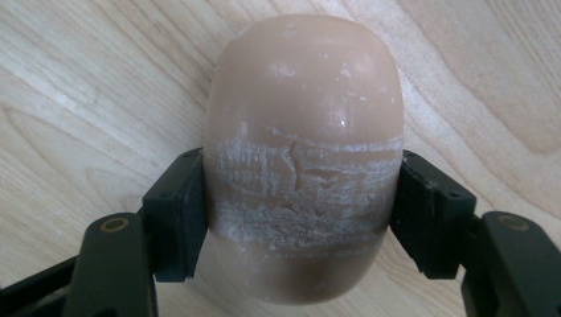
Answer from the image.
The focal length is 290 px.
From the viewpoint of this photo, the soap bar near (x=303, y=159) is 6.7 centimetres away.
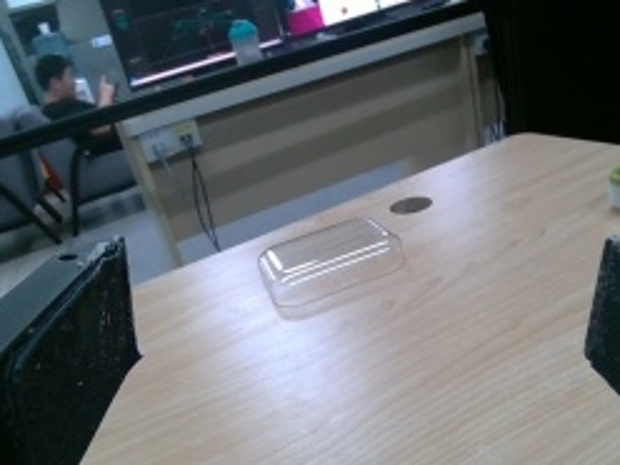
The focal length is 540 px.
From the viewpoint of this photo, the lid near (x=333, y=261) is 55.9 centimetres away.
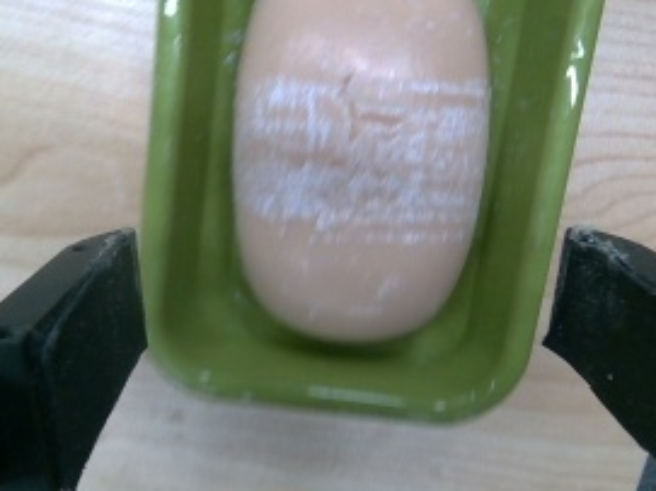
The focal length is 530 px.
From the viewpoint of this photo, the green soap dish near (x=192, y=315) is 12.6 centimetres away.
